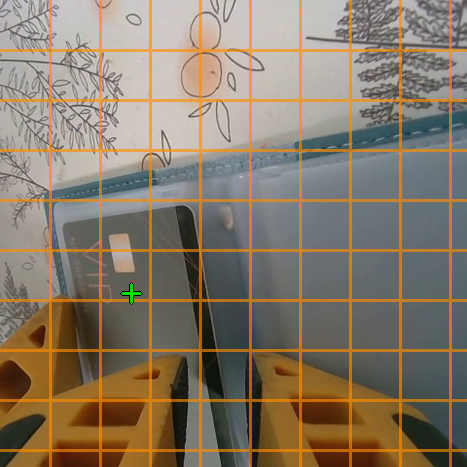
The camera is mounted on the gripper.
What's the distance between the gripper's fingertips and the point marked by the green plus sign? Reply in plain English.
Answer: Roughly 0.037 m.
